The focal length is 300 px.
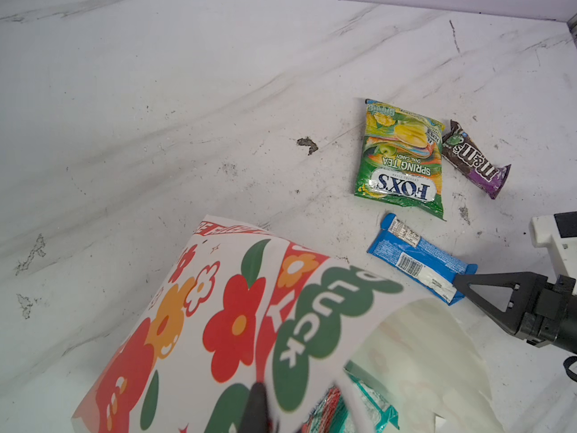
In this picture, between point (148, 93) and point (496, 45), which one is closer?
point (148, 93)

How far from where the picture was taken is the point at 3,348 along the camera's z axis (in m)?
0.300

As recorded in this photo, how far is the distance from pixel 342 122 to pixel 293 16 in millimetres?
199

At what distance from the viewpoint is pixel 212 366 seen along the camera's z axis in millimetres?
112

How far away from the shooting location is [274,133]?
1.470ft

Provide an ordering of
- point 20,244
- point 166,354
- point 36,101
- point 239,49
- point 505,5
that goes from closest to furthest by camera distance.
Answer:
point 166,354 → point 20,244 → point 36,101 → point 239,49 → point 505,5

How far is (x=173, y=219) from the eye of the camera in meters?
0.379

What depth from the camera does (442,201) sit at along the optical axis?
47.3cm

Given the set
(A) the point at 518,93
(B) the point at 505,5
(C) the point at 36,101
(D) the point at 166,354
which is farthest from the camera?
(B) the point at 505,5

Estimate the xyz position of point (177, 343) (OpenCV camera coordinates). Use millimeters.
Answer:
(-52, 55, 136)

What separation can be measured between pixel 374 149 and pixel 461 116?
0.202 metres

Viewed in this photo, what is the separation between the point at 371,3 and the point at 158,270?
0.562 meters

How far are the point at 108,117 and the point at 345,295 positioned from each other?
43.4 centimetres

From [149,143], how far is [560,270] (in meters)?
0.519

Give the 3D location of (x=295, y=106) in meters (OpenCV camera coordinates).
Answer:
(0.009, -0.156, 0.470)

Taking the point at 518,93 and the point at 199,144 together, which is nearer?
the point at 199,144

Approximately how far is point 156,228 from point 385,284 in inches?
13.48

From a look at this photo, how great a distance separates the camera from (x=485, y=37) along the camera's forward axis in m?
0.605

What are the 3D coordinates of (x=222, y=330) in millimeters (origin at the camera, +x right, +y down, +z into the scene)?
(-27, 43, 119)

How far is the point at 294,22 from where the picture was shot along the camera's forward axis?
1.707 ft

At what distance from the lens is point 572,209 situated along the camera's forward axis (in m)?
0.520

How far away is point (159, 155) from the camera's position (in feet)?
1.316

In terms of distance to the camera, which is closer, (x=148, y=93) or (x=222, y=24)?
(x=148, y=93)
